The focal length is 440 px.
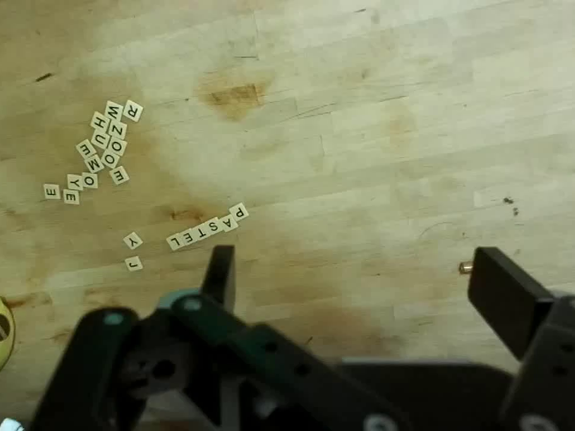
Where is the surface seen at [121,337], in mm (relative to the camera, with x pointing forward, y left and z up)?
(99, 38, -28)

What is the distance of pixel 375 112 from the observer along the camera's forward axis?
479 millimetres

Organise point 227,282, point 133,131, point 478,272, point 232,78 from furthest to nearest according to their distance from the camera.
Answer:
point 133,131
point 232,78
point 478,272
point 227,282

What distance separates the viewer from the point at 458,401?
8.6 cm

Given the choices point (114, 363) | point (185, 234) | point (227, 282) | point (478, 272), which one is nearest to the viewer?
point (114, 363)

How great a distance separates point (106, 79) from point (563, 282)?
584 millimetres

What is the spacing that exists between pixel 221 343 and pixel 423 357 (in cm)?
56.6

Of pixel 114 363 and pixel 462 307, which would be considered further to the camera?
pixel 462 307

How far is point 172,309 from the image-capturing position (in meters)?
0.113

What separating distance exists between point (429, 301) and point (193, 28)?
42.7 centimetres

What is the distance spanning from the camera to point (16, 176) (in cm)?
53.8

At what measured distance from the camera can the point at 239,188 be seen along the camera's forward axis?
0.524 metres

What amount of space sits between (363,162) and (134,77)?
273 millimetres

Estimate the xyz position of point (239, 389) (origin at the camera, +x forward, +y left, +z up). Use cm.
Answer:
(9.6, 1.1, -3.8)

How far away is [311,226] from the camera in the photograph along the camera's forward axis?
53.7 centimetres

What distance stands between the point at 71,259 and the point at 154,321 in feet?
1.747

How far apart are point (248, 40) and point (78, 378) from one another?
431 millimetres

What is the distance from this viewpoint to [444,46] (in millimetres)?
449

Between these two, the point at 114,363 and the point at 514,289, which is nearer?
the point at 114,363

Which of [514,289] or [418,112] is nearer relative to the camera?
[514,289]

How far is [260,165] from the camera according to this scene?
0.511 meters

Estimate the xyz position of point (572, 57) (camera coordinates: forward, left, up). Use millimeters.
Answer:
(446, -279, 155)

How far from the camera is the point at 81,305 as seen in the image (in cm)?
60.8
